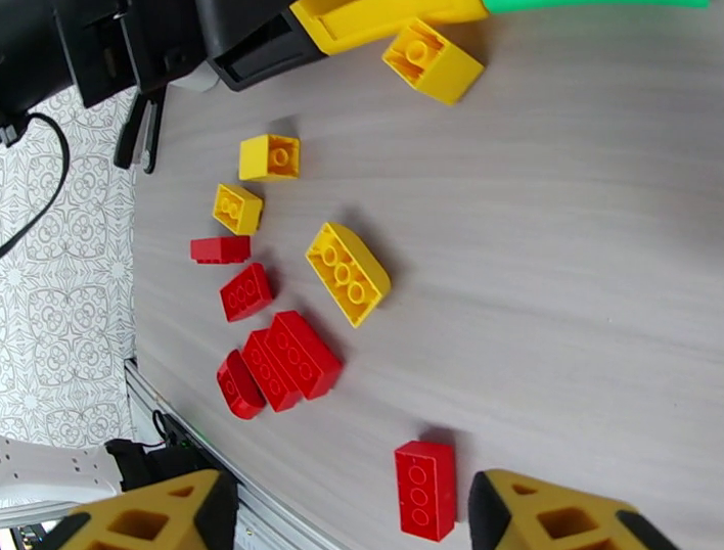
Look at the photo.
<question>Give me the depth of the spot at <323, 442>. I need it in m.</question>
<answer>Its depth is about 0.331 m.</answer>
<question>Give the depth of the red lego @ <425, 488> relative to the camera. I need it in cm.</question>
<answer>I'd say 23.8 cm.</answer>
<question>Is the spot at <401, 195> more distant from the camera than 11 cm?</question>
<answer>Yes.</answer>
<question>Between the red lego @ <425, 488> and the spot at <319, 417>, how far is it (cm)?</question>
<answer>Roughly 12.1 cm.</answer>
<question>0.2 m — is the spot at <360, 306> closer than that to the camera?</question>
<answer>No.</answer>
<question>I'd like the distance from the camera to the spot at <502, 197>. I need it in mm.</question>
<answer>It's about 221 mm away.</answer>
